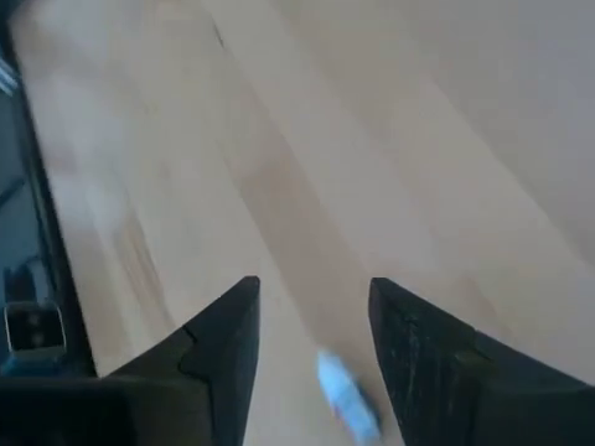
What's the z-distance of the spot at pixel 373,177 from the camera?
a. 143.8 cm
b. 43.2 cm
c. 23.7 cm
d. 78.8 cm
c
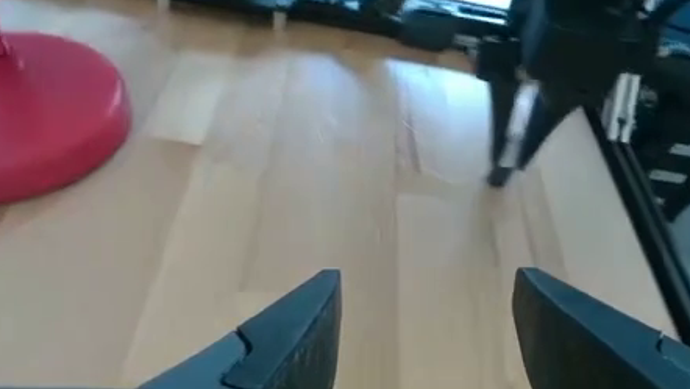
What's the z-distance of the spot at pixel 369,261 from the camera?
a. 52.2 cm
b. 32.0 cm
b
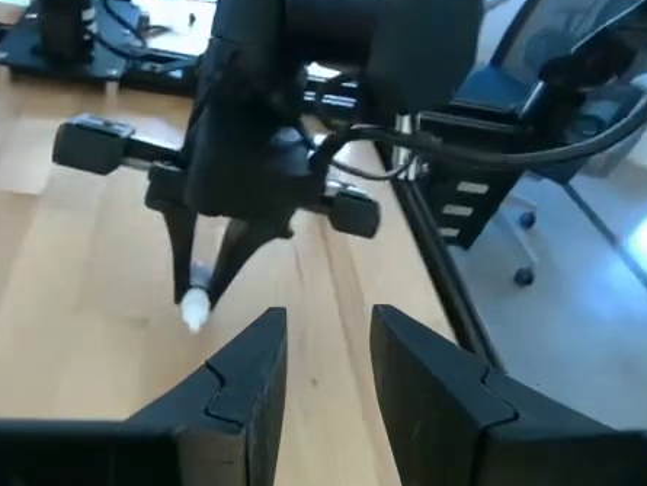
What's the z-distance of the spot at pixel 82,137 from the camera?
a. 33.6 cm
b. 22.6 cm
b
